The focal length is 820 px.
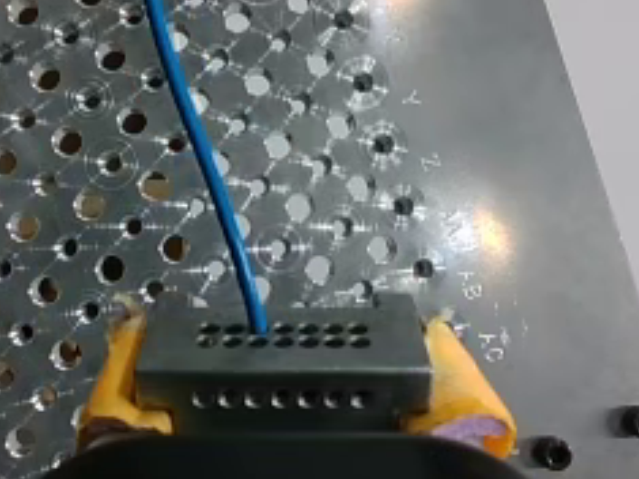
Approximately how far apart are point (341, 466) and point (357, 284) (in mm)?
165

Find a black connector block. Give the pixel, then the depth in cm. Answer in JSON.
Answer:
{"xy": [284, 363], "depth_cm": 11.6}

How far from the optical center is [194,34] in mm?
244

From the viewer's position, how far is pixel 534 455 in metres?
0.255

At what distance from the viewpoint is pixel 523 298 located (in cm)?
25.6

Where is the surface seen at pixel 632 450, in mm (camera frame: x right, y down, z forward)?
(96, 65, 260)

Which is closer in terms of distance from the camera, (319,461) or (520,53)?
(319,461)

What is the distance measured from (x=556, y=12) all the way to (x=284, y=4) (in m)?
0.092

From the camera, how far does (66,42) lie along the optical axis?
24.4 centimetres

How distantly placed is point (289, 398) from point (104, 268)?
139mm

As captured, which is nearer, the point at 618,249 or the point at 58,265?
the point at 58,265

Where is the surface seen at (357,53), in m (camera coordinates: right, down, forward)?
(0.012, -0.057, 0.251)

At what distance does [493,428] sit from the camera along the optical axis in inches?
4.64

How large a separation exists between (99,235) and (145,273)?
0.058 feet

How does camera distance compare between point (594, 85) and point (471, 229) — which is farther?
point (594, 85)

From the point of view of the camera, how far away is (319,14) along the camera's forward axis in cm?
24.9

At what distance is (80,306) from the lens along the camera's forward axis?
0.239 meters

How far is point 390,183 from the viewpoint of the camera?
9.89 inches

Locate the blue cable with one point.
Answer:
[191,121]
